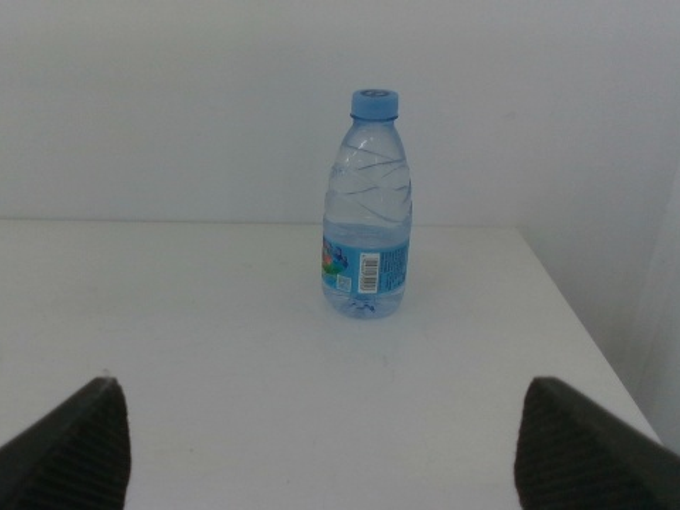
Getting the TCP in line with the blue cap @ (373, 105) takes 5 centimetres to the right and 2 centimetres up.
